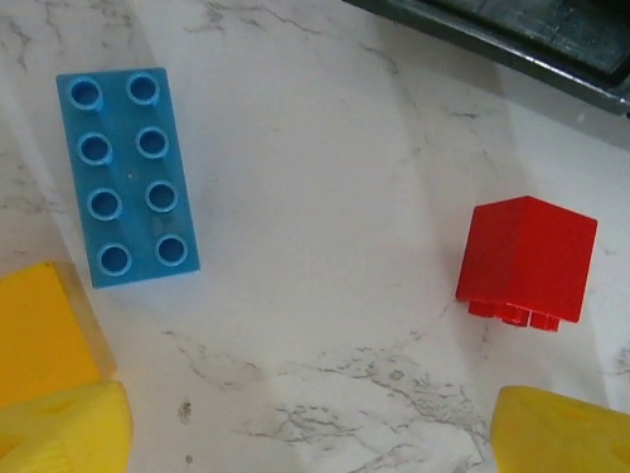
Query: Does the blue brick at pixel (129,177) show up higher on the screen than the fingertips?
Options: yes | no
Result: yes
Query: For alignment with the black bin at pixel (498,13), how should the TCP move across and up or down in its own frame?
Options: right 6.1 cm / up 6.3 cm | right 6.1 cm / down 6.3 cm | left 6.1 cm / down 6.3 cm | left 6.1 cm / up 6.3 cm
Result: right 6.1 cm / up 6.3 cm
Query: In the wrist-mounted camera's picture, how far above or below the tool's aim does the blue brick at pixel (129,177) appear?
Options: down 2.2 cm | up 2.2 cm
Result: up 2.2 cm
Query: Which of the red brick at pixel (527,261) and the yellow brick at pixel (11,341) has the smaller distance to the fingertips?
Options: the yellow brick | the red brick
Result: the yellow brick
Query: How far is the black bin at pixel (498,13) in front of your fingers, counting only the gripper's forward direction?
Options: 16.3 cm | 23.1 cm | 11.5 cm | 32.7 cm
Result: 11.5 cm
